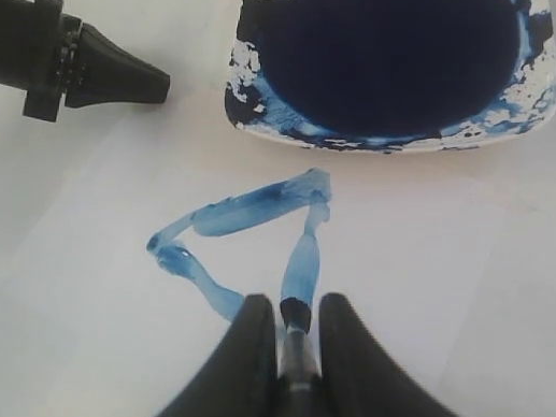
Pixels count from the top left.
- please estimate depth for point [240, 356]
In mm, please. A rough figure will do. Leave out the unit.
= 91
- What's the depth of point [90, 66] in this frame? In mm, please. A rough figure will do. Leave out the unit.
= 387
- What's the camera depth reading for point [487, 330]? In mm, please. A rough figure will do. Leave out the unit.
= 306
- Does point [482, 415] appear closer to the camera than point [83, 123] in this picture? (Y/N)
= Y
